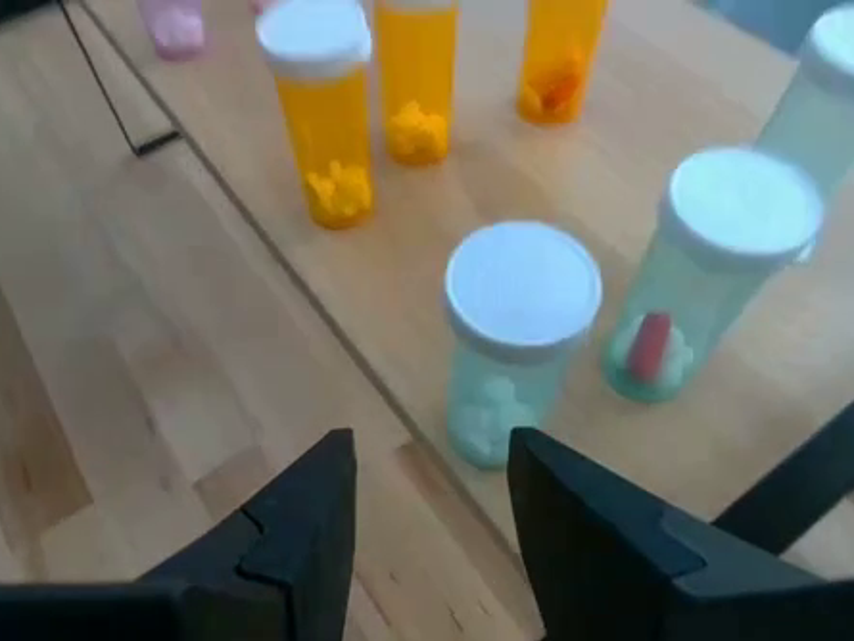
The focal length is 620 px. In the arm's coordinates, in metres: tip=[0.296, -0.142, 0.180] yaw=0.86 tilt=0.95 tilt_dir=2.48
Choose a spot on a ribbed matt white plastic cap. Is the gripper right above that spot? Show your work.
Ribbed matt white plastic cap: pixel (313, 31)
Going straight down, the gripper lands at: (439, 632)
Gap right in the picture: about -0.026 m
Gap up in the picture: about 0.096 m
Picture right, in the arm's axes = (cos(yaw), sin(yaw)) = (cos(0.86), sin(0.86)) = (0.652, 0.758)
Picture up, in the arm's axes = (-sin(yaw), cos(yaw)) = (-0.758, 0.652)
Move = gap right * picture right + gap up * picture up = -0.026 * (0.652, 0.758) + 0.096 * (-0.758, 0.652) = (-0.090, 0.043) m
Target = tip + move = (0.296, -0.142) + (-0.090, 0.043) = (0.206, -0.099) m
Distance to move = sqrt((-0.090)^2 + 0.043^2) = 0.100 m
Lined up (within 0.02 m)? 0.100 >= 0.02, so no
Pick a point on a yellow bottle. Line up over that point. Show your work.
Yellow bottle: pixel (415, 144)
Going straight down, the gripper lands at: (439, 632)
Gap right in the picture: about -0.002 m
Gap up in the picture: about 0.119 m
Picture right, in the arm's axes = (cos(yaw), sin(yaw)) = (cos(0.86), sin(0.86)) = (0.652, 0.758)
Picture up, in the arm's axes = (-sin(yaw), cos(yaw)) = (-0.758, 0.652)
Move = gap right * picture right + gap up * picture up = -0.002 * (0.652, 0.758) + 0.119 * (-0.758, 0.652) = (-0.092, 0.076) m
Target = tip + move = (0.296, -0.142) + (-0.092, 0.076) = (0.204, -0.066) m
Distance to move = sqrt((-0.092)^2 + 0.076^2) = 0.119 m
Lined up before the move (within 0.02 m)? 0.119 >= 0.02, so no
